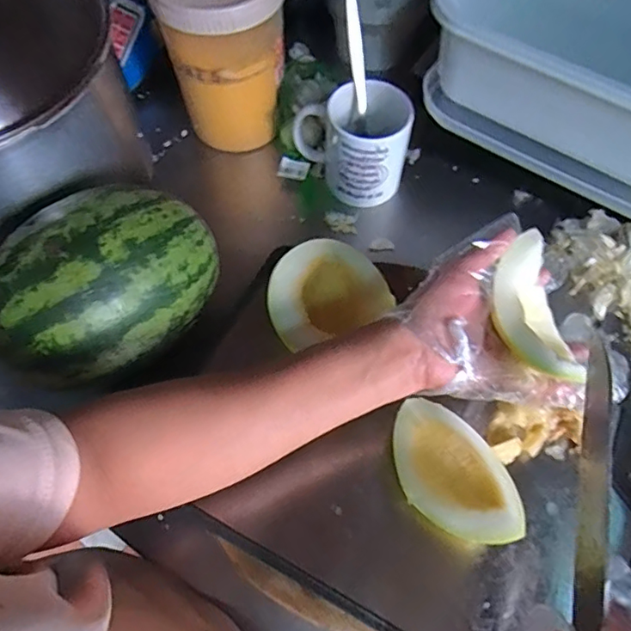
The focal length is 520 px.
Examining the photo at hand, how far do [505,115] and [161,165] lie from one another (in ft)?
1.191

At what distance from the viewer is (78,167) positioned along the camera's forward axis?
0.435 m

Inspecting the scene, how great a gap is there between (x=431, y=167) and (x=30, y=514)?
1.631 feet

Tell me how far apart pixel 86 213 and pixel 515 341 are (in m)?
0.311

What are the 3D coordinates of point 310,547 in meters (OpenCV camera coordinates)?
(-0.004, 0.194, 0.439)

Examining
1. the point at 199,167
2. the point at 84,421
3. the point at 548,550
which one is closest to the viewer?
the point at 84,421

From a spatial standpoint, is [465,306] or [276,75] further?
[276,75]

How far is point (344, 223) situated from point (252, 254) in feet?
0.327

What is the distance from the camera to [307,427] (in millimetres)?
326

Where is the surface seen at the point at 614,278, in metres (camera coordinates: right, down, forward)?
(0.286, -0.035, 0.501)

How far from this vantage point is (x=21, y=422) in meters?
0.260

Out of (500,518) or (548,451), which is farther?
(548,451)

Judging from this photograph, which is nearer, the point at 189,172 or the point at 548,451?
the point at 548,451

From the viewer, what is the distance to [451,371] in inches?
12.84

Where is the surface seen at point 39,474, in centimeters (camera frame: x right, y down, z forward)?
(-13.0, 7.5, 24.7)

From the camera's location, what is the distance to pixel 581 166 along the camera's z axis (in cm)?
45.4

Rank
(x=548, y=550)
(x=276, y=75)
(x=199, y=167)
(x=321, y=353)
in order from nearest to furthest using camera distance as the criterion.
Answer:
(x=321, y=353), (x=548, y=550), (x=276, y=75), (x=199, y=167)

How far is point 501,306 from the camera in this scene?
35.2cm

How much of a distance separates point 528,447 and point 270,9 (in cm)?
42.0

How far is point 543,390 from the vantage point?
357 mm

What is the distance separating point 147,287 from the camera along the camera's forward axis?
1.237ft

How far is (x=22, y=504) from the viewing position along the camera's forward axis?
0.239 meters

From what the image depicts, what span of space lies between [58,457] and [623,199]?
18.41 inches
